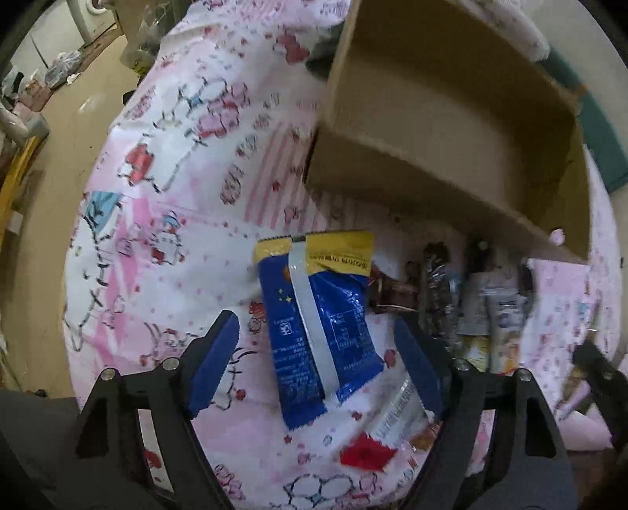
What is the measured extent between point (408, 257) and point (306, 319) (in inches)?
3.91

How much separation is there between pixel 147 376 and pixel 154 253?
0.11 metres

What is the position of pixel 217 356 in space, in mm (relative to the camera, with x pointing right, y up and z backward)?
(-38, -40, -81)

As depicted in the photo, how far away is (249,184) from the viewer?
0.17 m

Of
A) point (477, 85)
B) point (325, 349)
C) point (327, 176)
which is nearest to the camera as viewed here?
point (325, 349)

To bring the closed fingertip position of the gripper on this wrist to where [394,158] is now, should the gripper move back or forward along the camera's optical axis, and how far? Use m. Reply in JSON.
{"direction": "back", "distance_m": 0.039}

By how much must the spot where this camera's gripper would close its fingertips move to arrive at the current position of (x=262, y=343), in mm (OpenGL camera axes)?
(-34, -24, -14)

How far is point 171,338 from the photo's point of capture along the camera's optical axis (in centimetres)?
13.2

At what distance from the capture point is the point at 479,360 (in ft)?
0.50

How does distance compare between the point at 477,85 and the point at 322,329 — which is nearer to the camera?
the point at 322,329

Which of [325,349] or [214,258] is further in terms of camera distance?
[214,258]

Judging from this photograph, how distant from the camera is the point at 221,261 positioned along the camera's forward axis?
152mm

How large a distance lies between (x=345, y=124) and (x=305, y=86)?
0.231 ft

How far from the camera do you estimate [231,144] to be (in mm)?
169

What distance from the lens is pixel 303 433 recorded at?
0.13 metres

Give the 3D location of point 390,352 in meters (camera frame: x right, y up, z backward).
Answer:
(0.055, -0.073, -0.159)

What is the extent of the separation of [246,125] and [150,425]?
0.817 feet

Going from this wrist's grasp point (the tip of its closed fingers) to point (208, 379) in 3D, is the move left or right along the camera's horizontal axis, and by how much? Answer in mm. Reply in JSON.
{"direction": "left", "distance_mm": 38}

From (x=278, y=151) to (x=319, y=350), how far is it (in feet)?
0.48

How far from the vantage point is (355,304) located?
129 millimetres

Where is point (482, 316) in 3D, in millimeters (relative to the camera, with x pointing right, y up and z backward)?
(140, -54, -163)

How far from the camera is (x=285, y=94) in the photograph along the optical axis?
19.6cm

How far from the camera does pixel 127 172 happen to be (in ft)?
0.49

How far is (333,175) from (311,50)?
8.11 inches

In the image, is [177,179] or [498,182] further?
[498,182]

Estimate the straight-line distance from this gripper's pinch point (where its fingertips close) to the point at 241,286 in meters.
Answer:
0.05

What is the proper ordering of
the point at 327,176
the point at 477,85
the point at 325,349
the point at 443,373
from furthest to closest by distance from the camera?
the point at 477,85, the point at 327,176, the point at 325,349, the point at 443,373
